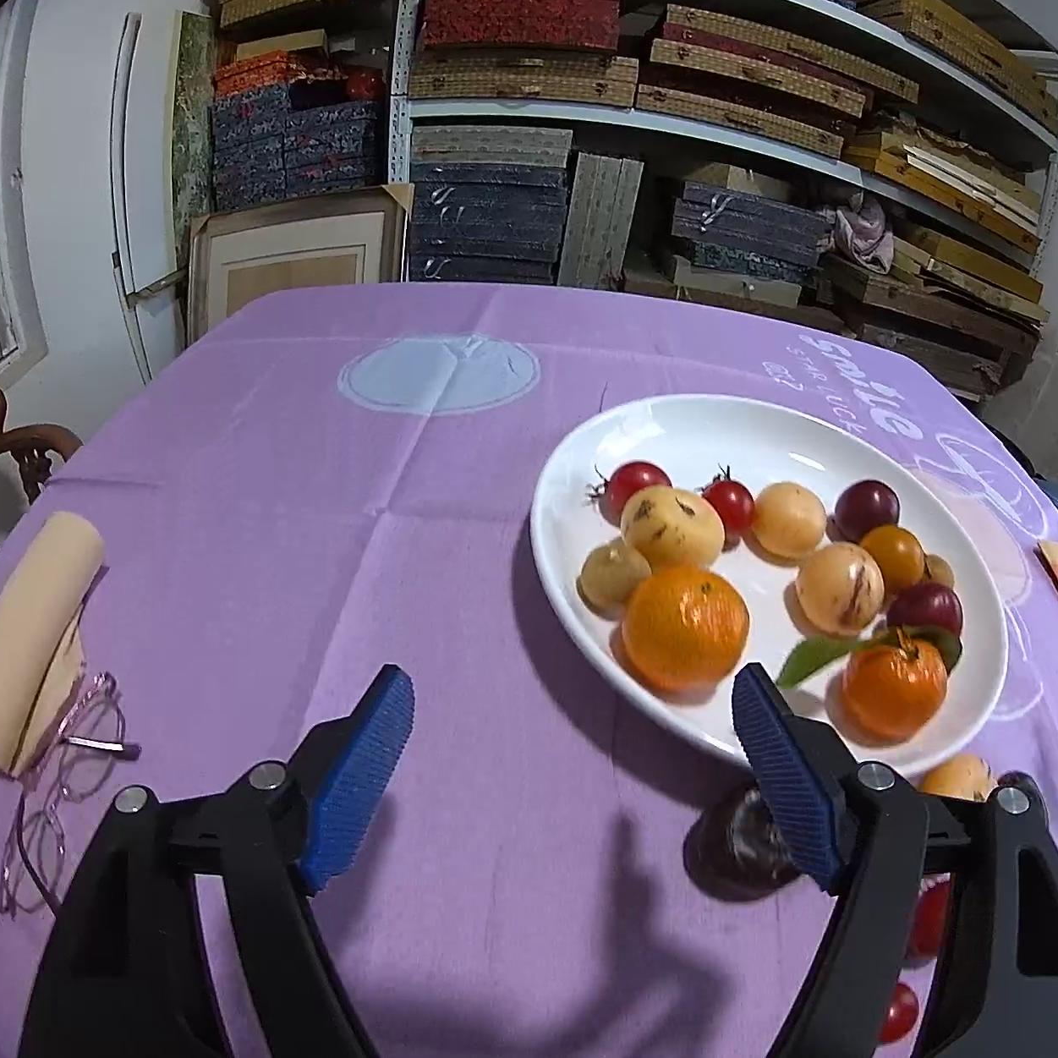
Prompt: With the gripper opened to 10cm, will the big orange at pixel (687,624) fit between the fingers?
Response: yep

Prompt: Out of the white plate at pixel (687,433) and the big orange at pixel (687,624), which one is the farther away?
Response: the white plate

